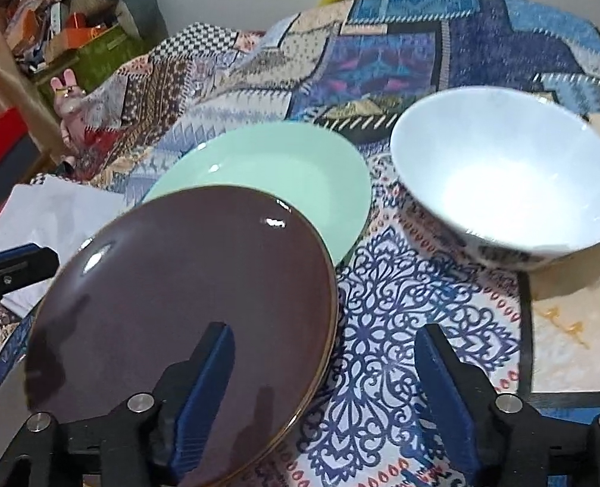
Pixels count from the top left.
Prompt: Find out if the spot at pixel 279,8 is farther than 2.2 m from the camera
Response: No.

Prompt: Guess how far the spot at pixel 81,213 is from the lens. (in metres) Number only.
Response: 0.551

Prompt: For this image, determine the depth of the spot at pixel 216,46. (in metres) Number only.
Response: 0.795

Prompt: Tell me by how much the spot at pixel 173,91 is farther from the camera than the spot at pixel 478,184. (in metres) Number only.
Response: 0.584

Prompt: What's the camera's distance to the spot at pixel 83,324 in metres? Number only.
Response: 0.197

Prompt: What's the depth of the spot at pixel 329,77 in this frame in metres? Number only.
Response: 0.516

